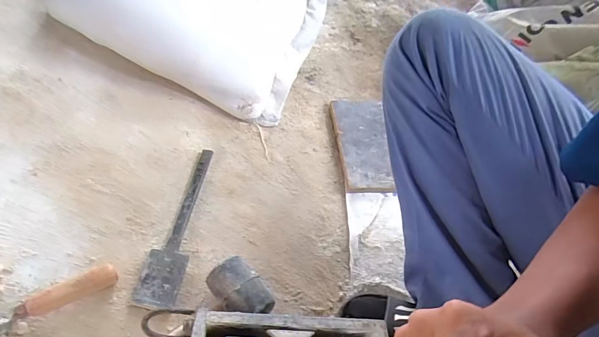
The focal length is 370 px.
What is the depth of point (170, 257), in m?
0.63
